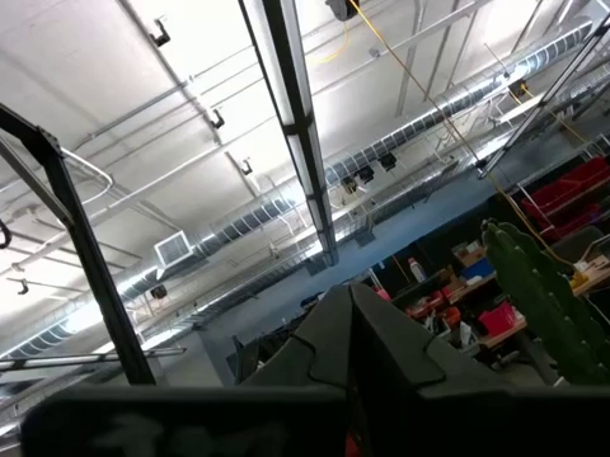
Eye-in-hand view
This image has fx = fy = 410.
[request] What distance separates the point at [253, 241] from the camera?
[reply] 470 cm
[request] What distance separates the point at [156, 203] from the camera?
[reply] 351 cm
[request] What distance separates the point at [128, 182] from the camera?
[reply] 314 cm
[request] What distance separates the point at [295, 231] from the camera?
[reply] 489 cm
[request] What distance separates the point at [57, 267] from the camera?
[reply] 352 cm
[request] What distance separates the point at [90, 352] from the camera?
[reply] 444 cm
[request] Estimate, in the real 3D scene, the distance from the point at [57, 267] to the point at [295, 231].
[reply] 245 cm
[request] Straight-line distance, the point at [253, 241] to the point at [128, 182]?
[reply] 180 cm
